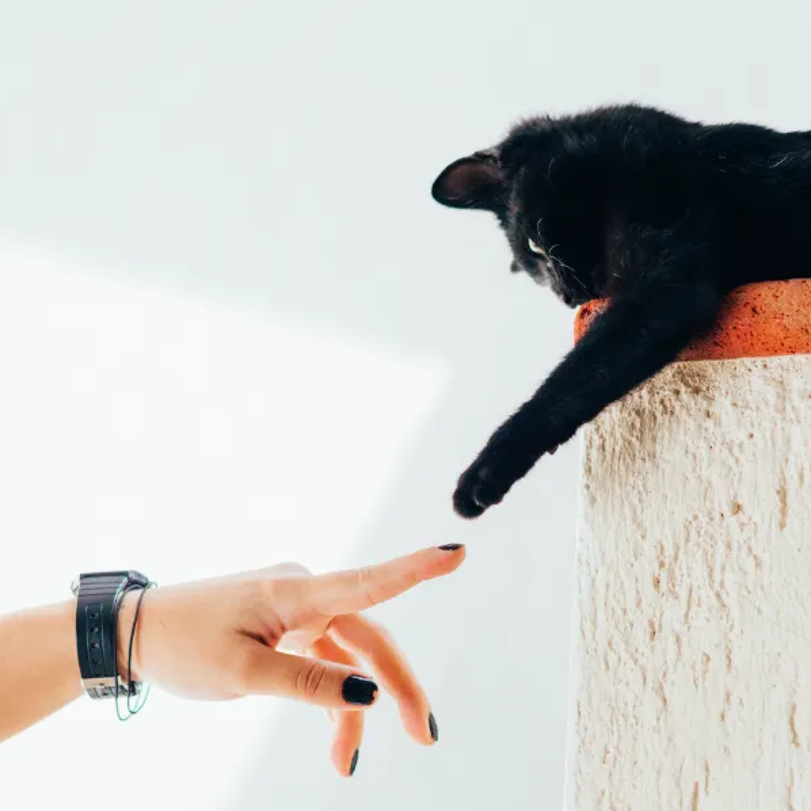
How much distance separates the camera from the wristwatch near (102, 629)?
60.5 cm
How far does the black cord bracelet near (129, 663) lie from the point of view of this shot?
60.6 cm
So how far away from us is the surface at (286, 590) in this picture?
57.5 cm
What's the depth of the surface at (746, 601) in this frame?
42.1 cm
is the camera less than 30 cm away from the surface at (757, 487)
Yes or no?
no
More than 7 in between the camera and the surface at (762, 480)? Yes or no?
yes
